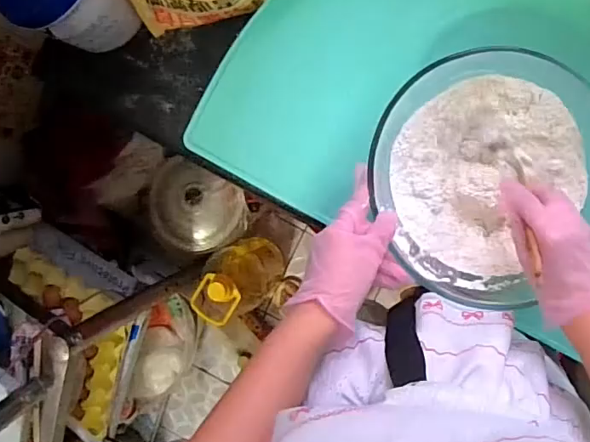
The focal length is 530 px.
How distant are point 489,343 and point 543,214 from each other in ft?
0.414

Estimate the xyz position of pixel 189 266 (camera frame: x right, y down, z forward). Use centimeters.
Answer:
(-24.5, 9.7, 118.2)

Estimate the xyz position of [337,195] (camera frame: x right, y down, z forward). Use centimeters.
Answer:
(4.9, -2.9, 60.4)

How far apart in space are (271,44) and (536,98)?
1.019 ft

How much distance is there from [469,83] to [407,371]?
12.33 inches

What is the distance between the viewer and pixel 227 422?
0.377 metres

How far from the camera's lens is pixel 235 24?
2.056 feet

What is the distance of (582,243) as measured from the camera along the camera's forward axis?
39.9 cm

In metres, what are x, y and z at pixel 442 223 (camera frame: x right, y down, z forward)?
(0.164, 0.002, 0.567)

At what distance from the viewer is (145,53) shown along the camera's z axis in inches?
26.32

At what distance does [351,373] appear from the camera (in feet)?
1.415

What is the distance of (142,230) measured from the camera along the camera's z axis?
120.1cm

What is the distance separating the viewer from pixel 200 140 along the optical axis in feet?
2.107

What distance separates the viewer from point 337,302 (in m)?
0.422

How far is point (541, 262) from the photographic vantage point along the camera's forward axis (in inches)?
15.90
